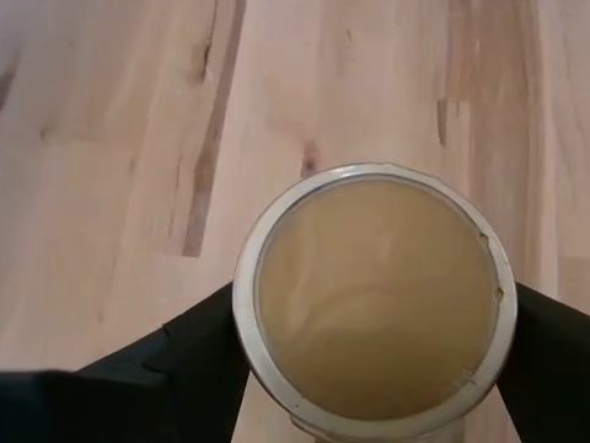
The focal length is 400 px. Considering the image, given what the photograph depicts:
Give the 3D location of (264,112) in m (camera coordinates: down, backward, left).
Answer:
(-0.061, -0.225, 0.016)

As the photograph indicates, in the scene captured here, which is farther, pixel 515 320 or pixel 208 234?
pixel 208 234

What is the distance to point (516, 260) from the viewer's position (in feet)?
0.619

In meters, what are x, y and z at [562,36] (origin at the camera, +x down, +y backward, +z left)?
(-0.107, -0.216, -0.154)

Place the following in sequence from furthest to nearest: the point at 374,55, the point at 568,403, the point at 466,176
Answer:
the point at 374,55
the point at 466,176
the point at 568,403

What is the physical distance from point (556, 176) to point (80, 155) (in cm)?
25.8

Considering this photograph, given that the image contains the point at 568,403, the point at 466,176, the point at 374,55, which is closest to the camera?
the point at 568,403

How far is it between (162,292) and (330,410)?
0.500ft

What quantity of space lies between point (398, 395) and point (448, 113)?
0.583ft

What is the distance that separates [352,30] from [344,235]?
0.606ft

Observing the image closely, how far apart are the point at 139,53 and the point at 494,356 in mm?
249

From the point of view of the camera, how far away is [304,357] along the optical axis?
0.080 metres

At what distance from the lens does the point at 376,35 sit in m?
0.230

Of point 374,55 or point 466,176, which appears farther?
point 374,55

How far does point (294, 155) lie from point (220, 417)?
0.157 meters

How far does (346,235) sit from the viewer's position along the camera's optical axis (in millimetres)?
90

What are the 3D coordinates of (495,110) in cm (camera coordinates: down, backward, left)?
(-6.1, -20.9, -11.0)

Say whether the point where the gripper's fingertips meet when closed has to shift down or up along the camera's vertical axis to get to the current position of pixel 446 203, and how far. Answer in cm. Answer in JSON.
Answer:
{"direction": "up", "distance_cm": 2.4}

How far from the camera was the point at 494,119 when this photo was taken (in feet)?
0.683

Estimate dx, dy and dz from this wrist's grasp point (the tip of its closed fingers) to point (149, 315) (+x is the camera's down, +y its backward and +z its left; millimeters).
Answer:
(27, -95, 91)

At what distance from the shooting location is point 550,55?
214 mm

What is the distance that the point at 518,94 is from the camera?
0.691 ft

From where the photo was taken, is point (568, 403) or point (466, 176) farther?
point (466, 176)

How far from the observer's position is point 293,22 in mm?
238

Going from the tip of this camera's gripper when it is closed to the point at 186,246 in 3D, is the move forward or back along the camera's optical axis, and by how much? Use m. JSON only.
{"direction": "forward", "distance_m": 0.102}

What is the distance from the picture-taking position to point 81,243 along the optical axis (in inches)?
8.56

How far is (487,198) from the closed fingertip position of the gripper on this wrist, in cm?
12.5
